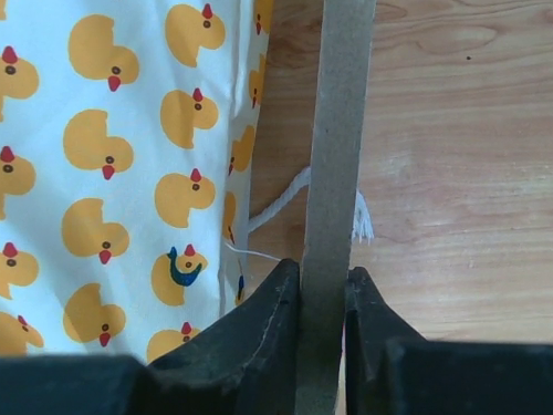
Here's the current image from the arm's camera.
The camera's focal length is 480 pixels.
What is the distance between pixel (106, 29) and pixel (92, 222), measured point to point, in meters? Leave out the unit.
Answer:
0.104
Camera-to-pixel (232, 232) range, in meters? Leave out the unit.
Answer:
0.278
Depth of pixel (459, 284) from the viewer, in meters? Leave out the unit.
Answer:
0.274
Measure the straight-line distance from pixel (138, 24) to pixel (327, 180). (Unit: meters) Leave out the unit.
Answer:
0.186
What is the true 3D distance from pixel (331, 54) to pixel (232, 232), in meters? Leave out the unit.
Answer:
0.185
